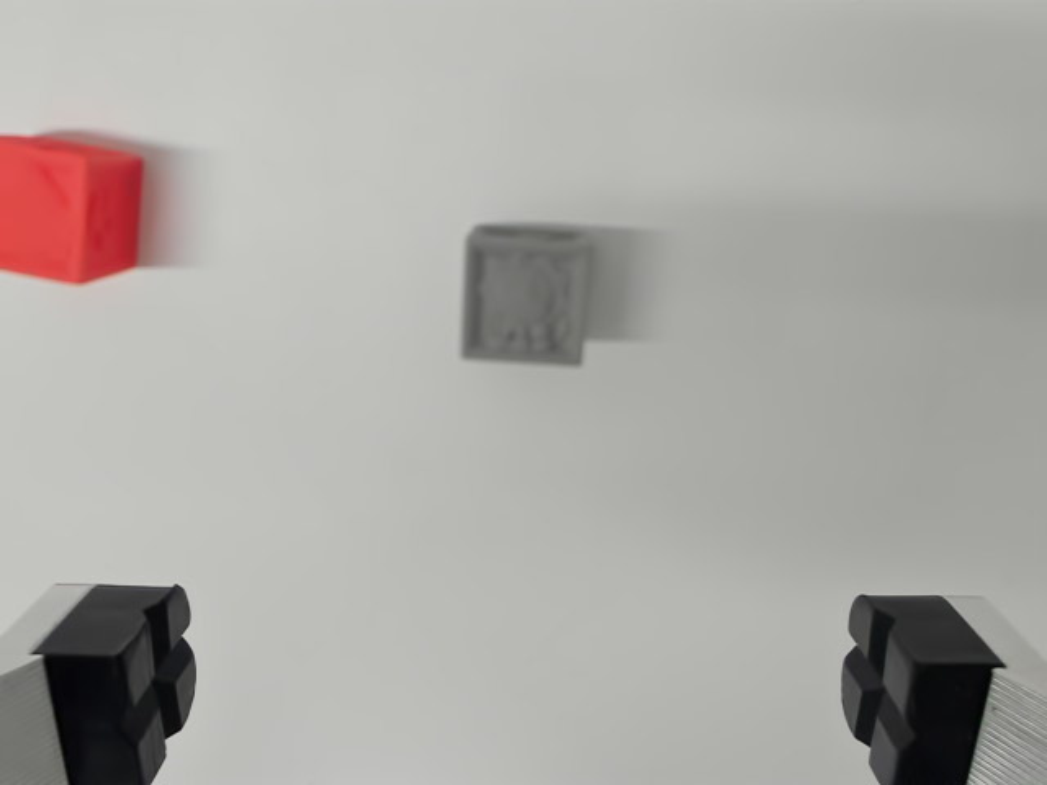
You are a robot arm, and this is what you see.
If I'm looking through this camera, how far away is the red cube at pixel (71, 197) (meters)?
0.347 meters
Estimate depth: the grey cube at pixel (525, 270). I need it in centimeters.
35.4 centimeters
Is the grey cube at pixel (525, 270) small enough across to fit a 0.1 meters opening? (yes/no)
yes
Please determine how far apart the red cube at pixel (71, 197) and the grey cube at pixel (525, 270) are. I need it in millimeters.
191 millimeters
